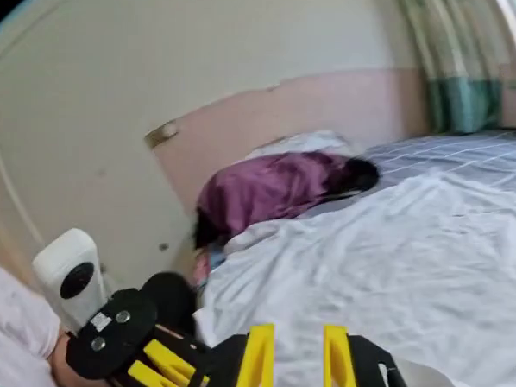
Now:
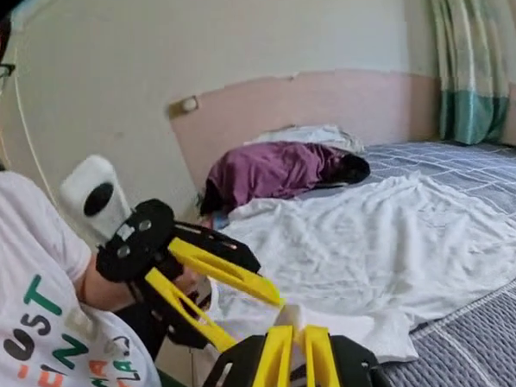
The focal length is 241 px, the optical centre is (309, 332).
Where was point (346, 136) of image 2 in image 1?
[343, 140]
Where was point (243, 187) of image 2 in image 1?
[238, 211]
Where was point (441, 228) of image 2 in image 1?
[492, 236]
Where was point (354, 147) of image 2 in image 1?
[354, 151]
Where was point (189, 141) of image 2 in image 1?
[175, 168]
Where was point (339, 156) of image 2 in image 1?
[342, 162]
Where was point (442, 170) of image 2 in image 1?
[458, 164]
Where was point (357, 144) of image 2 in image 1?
[357, 147]
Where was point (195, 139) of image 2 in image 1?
[181, 166]
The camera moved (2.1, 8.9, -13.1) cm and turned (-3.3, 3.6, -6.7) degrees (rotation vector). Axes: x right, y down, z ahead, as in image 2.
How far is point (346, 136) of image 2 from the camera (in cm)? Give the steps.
In image 1: (343, 140)
Lens distortion: too large to triangulate
Estimated depth ≈ 105.8 cm
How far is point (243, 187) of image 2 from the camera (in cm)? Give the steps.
In image 1: (238, 211)
Lens distortion: too large to triangulate
Estimated depth ≈ 72.1 cm
